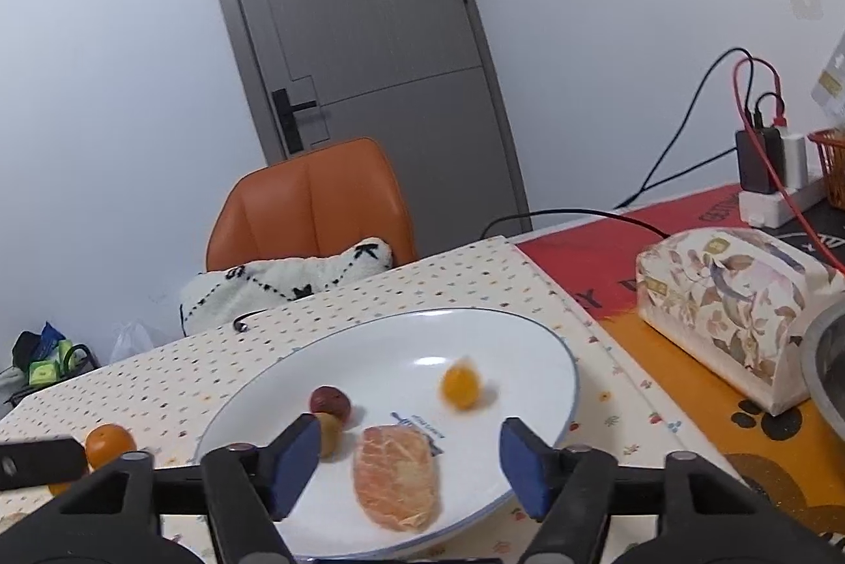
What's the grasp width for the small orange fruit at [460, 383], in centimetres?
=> About 2.5 centimetres across.
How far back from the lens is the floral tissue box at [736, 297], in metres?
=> I'd estimate 0.210 metres.
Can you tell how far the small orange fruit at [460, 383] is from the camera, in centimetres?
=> It's about 26.9 centimetres away.
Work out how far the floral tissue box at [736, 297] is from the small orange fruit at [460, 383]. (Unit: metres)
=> Somewhere around 0.159 metres.
